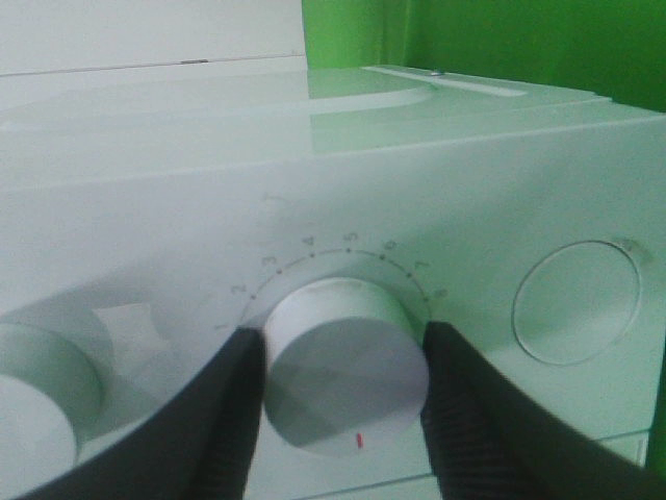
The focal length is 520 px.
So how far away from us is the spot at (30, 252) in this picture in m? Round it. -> 0.11 m.
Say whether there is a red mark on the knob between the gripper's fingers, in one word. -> Yes
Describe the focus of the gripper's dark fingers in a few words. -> Blurry, out of focus
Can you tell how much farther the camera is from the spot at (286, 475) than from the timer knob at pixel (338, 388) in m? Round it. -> 0.03 m.
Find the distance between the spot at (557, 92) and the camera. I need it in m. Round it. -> 0.18 m.
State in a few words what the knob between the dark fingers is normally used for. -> Turning to adjust a setting
